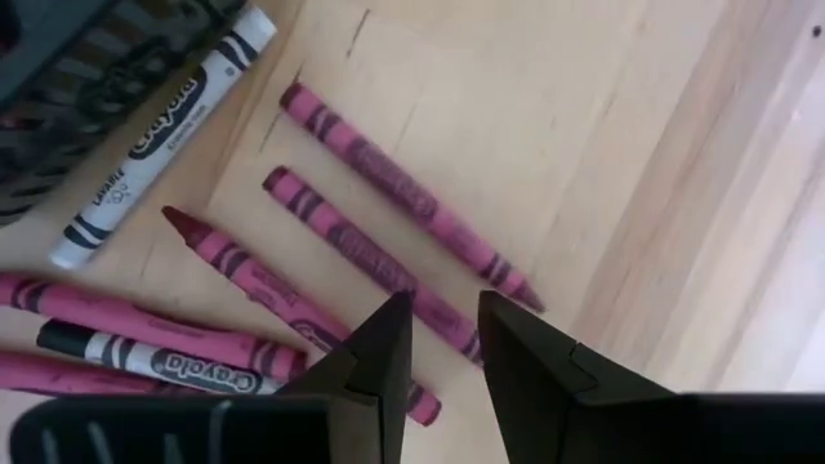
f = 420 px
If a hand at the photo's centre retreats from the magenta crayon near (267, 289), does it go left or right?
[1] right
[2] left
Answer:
1
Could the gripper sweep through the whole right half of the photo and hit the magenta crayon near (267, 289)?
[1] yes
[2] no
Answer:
2
